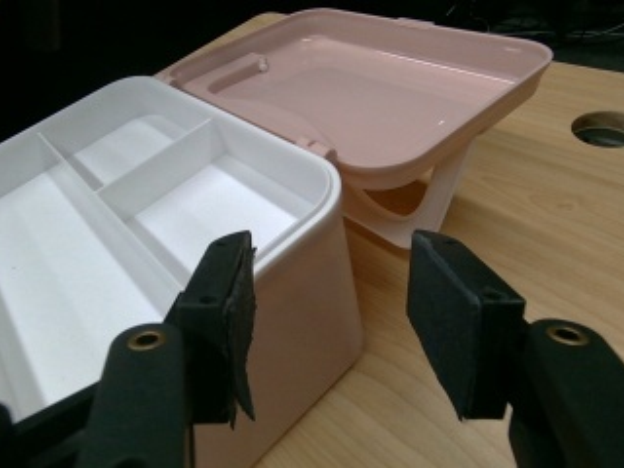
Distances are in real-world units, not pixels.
How much is the distance from the spot at pixel (535, 281) to the spot at pixel (344, 385)?
Answer: 0.137 metres
How much is the distance from the spot at pixel (32, 172) to the spot at pixel (353, 379)?
Answer: 0.243 metres
How much is the distance from the spot at pixel (531, 51) to the spot at pixel (361, 445)?
Answer: 0.243 metres
depth check: the spot at pixel (361, 445) vs the spot at pixel (408, 57), which is farther
Answer: the spot at pixel (408, 57)
